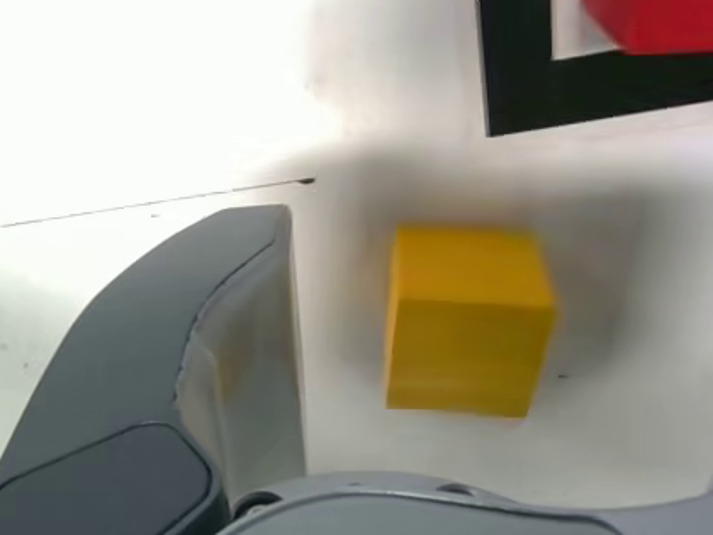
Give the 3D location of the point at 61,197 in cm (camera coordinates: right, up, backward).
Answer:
(-9.5, 2.3, -20.4)

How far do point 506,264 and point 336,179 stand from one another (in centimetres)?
5.4

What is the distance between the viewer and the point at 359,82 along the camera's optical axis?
0.182 meters

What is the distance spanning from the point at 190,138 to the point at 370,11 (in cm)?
6.3

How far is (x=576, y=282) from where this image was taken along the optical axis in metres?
0.215

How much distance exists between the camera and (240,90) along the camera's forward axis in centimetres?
18.4

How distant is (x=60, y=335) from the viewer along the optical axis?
0.775 ft

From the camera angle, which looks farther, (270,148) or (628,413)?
(628,413)

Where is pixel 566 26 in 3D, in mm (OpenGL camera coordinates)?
(52, 61, -173)

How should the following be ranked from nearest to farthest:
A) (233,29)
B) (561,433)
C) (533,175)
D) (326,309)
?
(233,29)
(533,175)
(326,309)
(561,433)

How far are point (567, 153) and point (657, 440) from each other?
122 mm

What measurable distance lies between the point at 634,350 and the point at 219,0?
0.557ft

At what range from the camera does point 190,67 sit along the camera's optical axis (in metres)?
0.180

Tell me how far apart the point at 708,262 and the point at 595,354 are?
4.5cm

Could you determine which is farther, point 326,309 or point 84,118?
point 326,309

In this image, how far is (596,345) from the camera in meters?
0.228

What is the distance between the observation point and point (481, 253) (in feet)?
0.637

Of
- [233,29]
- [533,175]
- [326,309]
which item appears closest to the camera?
[233,29]

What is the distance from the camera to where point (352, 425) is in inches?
10.01

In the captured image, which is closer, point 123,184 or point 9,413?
point 123,184

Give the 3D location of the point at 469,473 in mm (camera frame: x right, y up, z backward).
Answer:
(44, -81, -265)

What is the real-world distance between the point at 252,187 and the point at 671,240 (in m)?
0.125

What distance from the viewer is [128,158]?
19.6 centimetres
